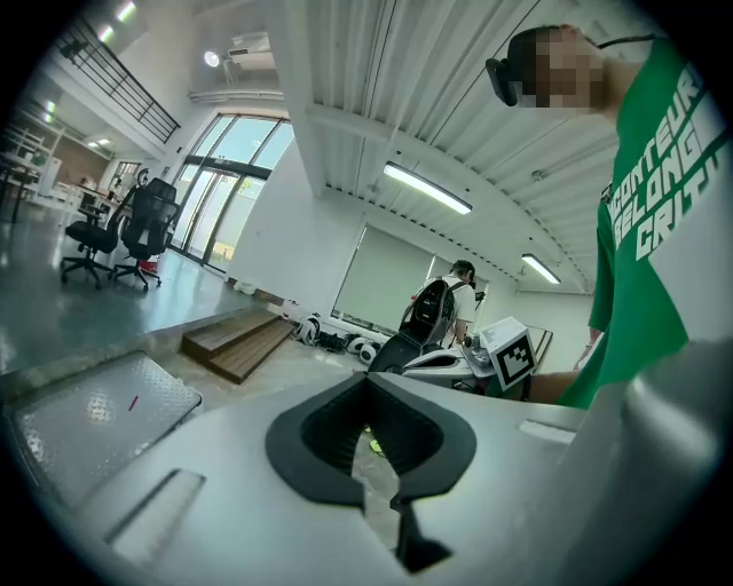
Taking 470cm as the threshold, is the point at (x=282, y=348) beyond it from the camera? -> No
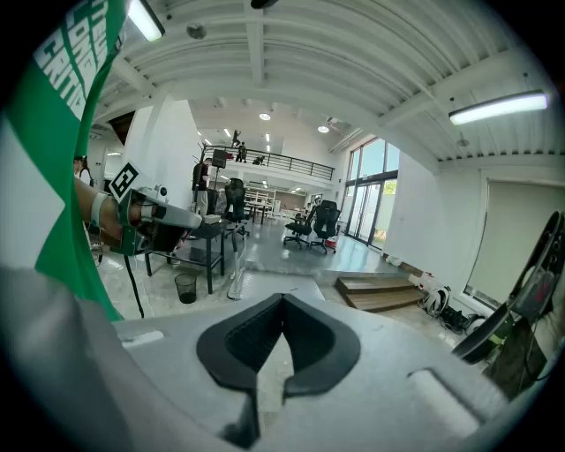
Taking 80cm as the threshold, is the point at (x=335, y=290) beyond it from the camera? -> Yes
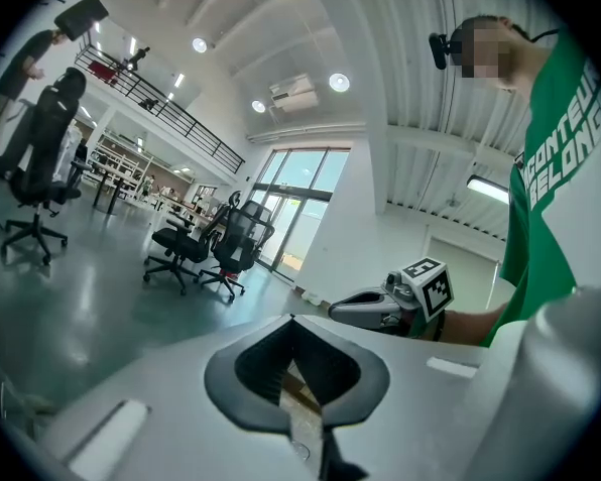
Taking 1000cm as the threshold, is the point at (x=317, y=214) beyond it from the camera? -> No
